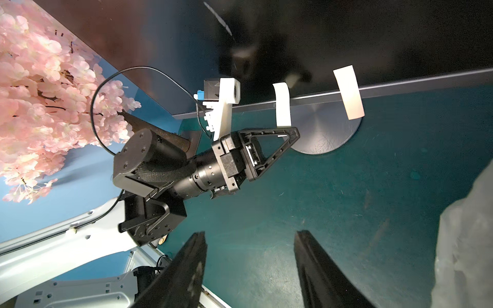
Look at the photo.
Along the camera's viewing axis, the pale pink sticky note at x=344, y=74 is 7.8 inches out.
Lining the jaws up with the pale pink sticky note at x=344, y=74 requires a translation of 4.4 inches right and 2.7 inches up.
